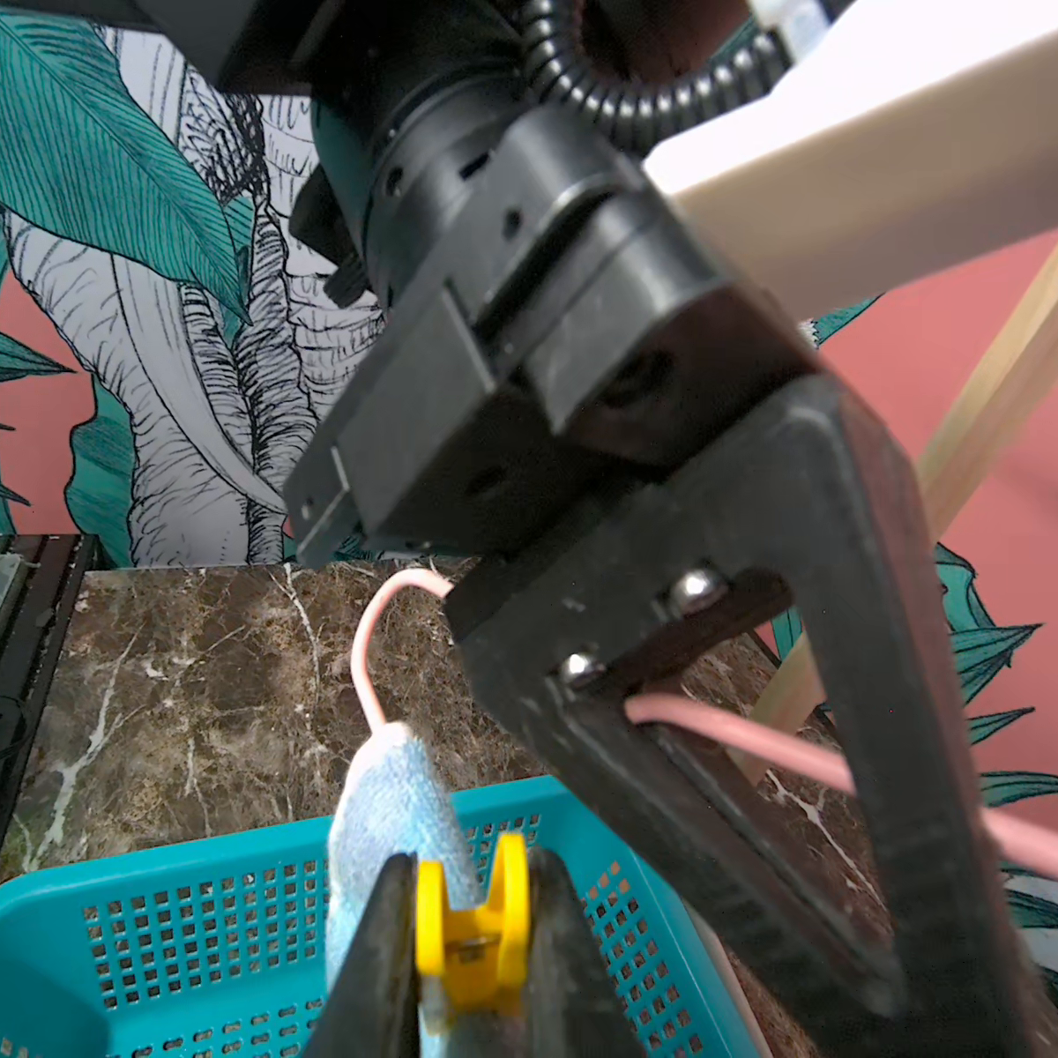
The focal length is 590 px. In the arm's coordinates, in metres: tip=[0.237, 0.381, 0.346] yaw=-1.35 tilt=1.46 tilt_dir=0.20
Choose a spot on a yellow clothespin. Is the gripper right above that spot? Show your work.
Yellow clothespin: pixel (473, 942)
Going straight down, the gripper lands at: (467, 882)
Offset right in the image ~ 0.000 m
Offset up in the image ~ -0.011 m
Image right, in the arm's axes = (cos(yaw), sin(yaw)) = (cos(-1.35), sin(-1.35)) = (0.219, -0.976)
Image up, in the arm's axes = (-sin(yaw), cos(yaw)) = (0.976, 0.219)
Move = offset right * image right + offset up * image up = 0.000 * (0.219, -0.976) + (-0.011) * (0.976, 0.219) = (-0.011, -0.002) m
Goal = tip + move = (0.237, 0.381) + (-0.011, -0.002) = (0.226, 0.379) m
Distance to move = sqrt((-0.011)**2 + (-0.002)**2) = 0.011 m
Lined up (within 0.02 m)? 0.011 < 0.02, so yes
